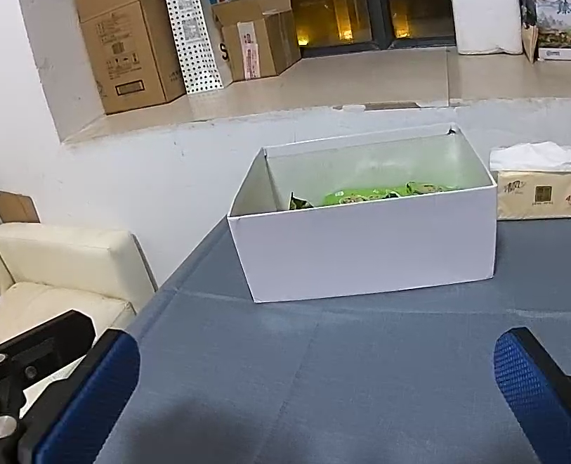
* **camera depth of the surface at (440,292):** 0.456m
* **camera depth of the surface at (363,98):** 0.718m
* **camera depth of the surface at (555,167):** 0.469m
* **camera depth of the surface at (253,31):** 0.987m
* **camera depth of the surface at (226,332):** 0.478m
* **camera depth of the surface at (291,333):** 0.458m
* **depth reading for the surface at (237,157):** 0.820m
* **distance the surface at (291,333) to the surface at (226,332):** 0.076m
